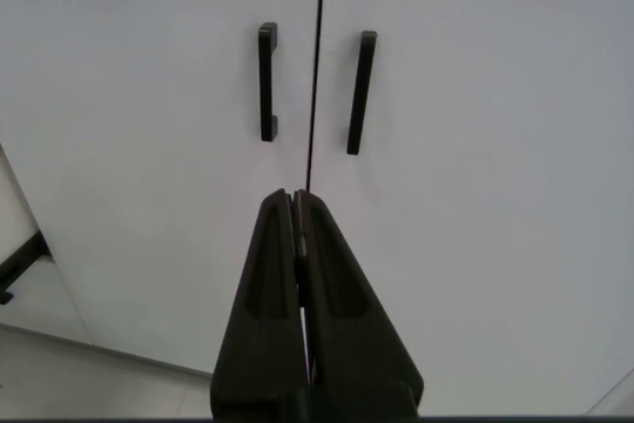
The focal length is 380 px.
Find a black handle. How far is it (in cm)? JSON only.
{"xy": [368, 35], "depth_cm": 28.3}
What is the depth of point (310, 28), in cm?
30.7
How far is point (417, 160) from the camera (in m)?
0.353
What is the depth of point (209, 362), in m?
0.661
